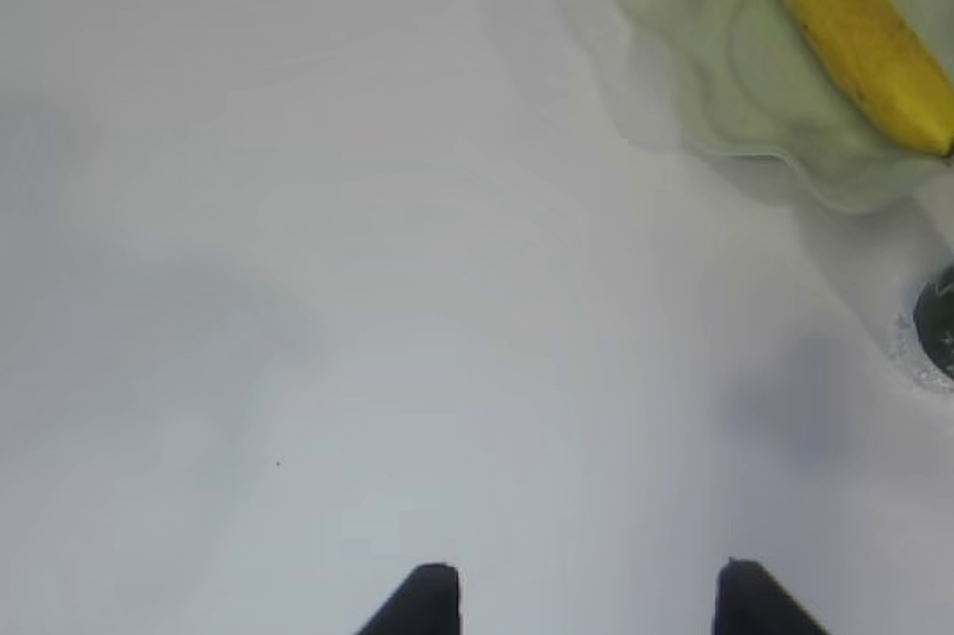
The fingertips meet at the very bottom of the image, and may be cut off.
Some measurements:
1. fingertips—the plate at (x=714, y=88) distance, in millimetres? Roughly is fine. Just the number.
385
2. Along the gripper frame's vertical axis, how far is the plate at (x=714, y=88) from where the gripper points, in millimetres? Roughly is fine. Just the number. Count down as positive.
-58
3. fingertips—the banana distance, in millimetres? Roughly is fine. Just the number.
374
